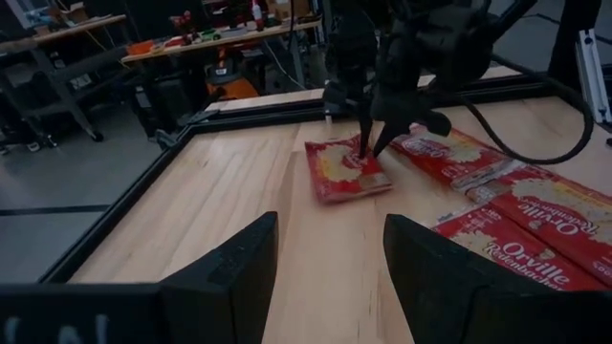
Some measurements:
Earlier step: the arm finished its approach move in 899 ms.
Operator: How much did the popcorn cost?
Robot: Can't tell from the photo.
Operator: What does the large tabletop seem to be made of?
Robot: It seems to be made of light-colored wood.
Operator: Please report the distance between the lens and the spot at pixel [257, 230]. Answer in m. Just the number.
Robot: 0.088
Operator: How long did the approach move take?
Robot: 899 ms.
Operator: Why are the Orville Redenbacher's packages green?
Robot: They aren't green; the packages are mainly red.
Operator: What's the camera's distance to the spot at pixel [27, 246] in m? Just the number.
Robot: 1.933
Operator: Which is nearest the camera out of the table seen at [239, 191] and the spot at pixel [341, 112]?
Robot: table seen at [239, 191]
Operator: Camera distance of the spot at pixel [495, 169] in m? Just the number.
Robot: 0.391
